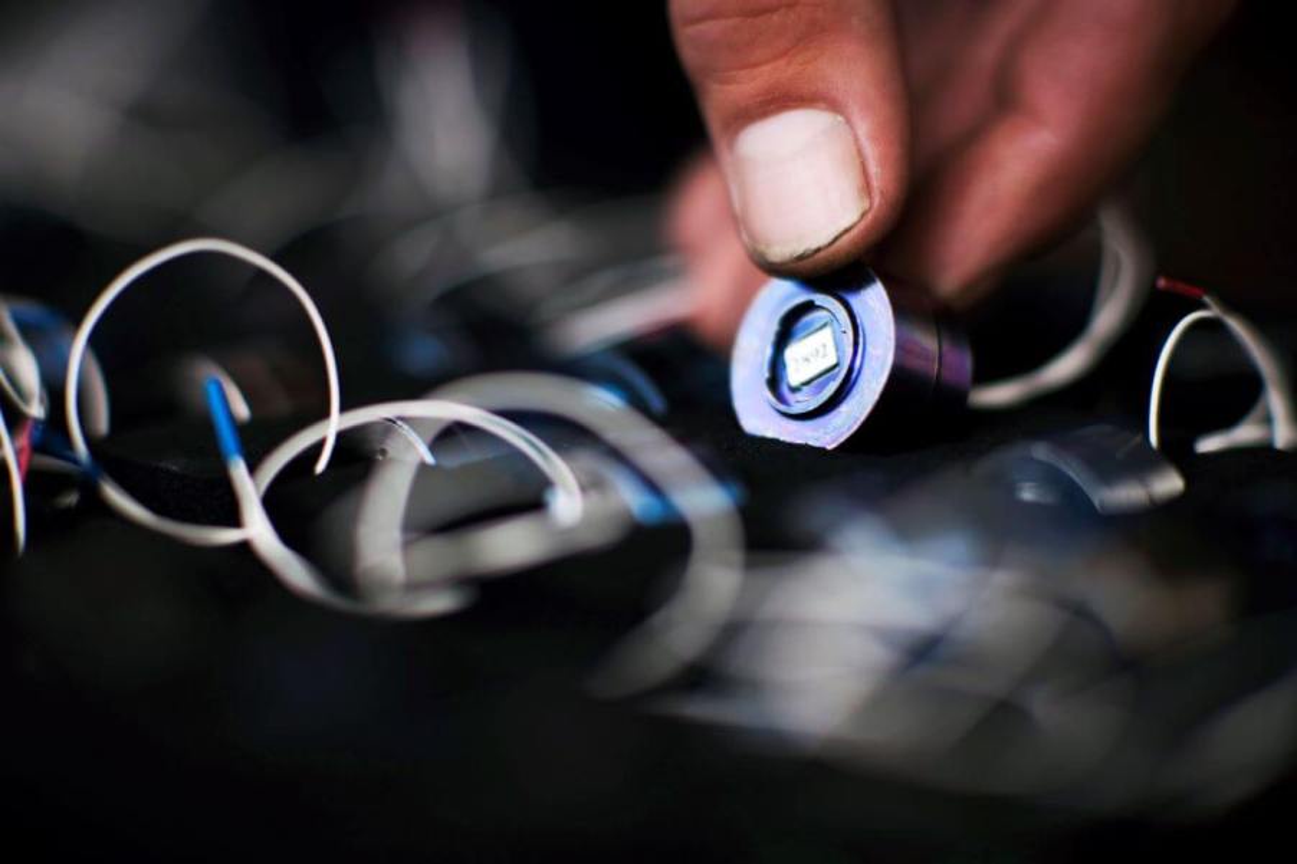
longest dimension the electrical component 23 millimetres
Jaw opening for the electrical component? 15 millimetres
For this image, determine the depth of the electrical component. 166 millimetres
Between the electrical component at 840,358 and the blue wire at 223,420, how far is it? 59 millimetres
